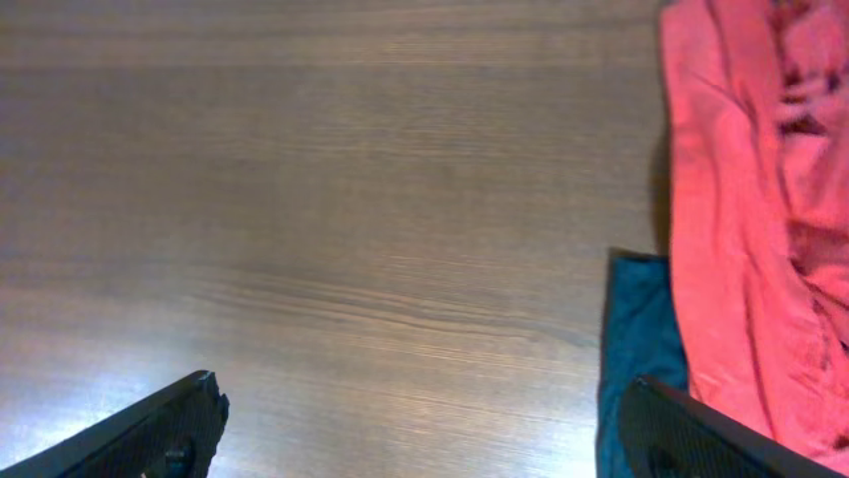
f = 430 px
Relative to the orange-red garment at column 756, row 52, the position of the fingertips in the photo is lower.
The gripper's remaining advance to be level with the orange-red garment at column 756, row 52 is 31.9 centimeters.
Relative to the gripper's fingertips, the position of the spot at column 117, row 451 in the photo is lower.
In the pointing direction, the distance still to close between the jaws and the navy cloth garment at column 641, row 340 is 24.3 centimeters.
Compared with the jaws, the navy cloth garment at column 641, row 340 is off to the right.
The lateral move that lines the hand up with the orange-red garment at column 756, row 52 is 27.9 centimeters right.
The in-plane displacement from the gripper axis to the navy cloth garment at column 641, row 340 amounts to 19.8 centimeters right and 17.3 centimeters down.
